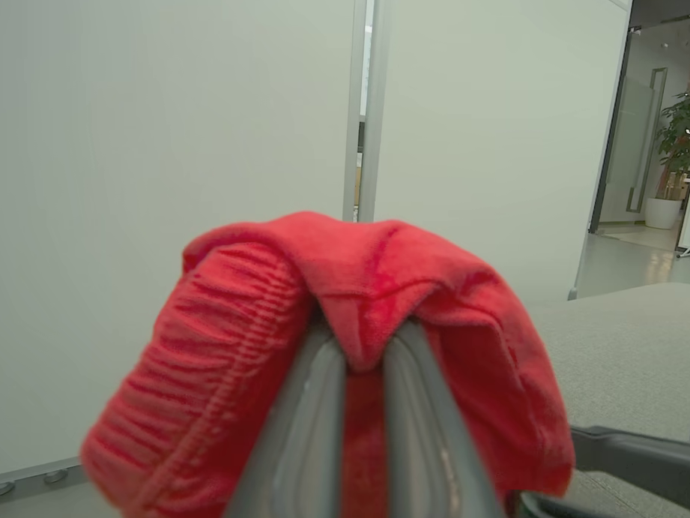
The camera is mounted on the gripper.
### How long would a straight line from the surface at <395, 115> to the surface at <149, 298> be?
A) 159 mm B) 645 mm C) 320 mm
B

### Out of the surface at <149, 298> and the surface at <395, 115>, which is closer in?
A) the surface at <395, 115> B) the surface at <149, 298>
B

### Is the surface at <270, 20> farther from the camera than the surface at <597, 130>?
A) No B) Yes
A

### Which is farther from the spot the photo was taken from, the surface at <327, 136> or the surface at <25, 55>?
A) the surface at <327, 136> B) the surface at <25, 55>
A

### Determine whether the surface at <195, 100> is located at a distance greater than 1300 mm from the camera.
A) No B) Yes
A

